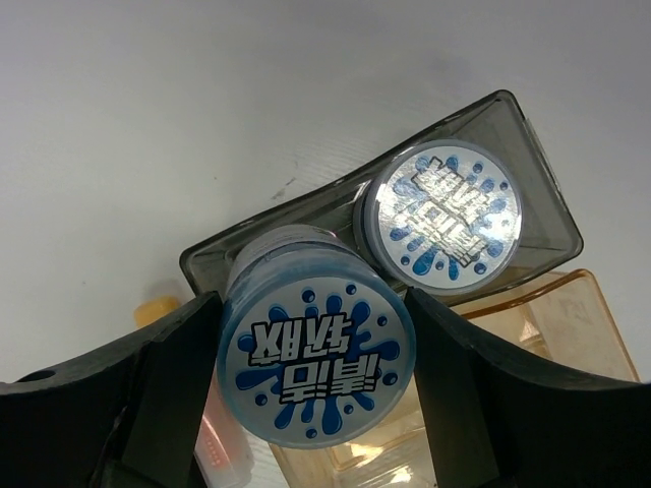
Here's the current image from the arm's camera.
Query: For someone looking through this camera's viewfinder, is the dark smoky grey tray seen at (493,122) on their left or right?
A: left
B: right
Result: B
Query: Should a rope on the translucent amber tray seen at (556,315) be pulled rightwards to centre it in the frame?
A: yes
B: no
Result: B
